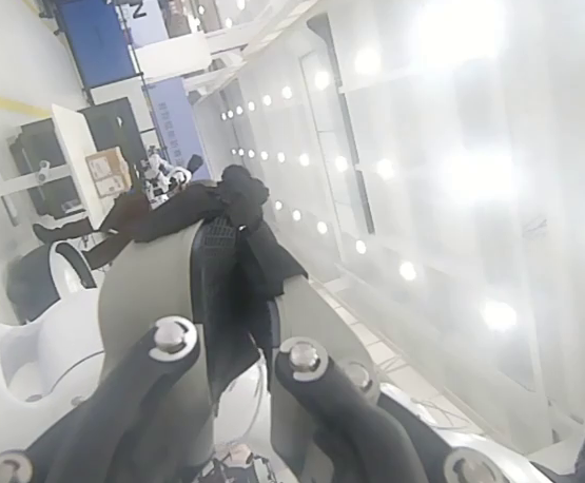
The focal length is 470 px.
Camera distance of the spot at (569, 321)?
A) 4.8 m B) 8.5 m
A)
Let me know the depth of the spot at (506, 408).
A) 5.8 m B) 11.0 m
A)
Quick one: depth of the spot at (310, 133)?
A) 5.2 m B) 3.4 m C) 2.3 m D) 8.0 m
D)
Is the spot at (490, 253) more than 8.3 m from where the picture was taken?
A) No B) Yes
A)
